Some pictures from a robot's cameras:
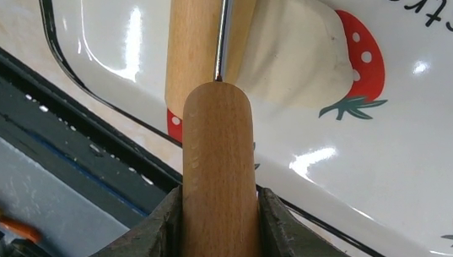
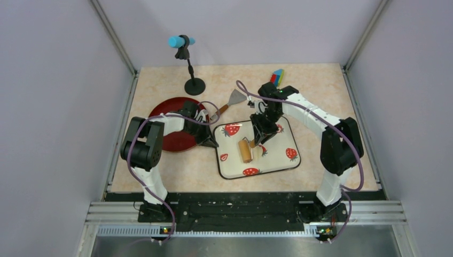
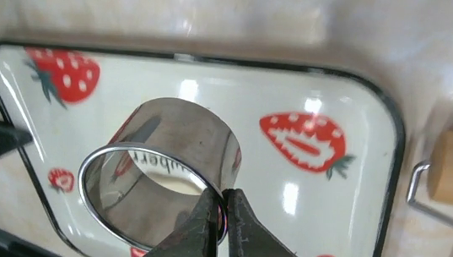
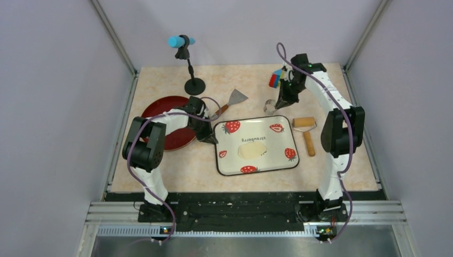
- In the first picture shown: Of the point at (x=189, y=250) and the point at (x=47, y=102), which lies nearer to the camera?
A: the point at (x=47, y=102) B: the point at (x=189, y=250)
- B
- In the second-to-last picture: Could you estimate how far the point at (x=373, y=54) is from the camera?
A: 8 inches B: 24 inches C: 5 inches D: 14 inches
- A
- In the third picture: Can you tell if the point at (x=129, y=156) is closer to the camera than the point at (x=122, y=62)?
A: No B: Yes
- B
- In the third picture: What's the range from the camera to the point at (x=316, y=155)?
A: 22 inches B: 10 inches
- B
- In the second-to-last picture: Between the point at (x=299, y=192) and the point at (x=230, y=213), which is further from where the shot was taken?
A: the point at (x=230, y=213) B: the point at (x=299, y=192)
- B
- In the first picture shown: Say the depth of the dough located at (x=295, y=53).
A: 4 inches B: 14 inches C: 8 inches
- C
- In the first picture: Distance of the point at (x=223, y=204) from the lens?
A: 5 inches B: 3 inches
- A
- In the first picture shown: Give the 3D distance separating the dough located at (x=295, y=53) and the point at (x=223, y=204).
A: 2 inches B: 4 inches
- B
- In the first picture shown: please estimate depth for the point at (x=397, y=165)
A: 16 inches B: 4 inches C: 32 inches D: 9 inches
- D
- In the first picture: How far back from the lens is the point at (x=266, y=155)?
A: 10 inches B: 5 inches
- A
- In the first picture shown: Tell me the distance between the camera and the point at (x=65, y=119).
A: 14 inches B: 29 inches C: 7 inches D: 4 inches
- A
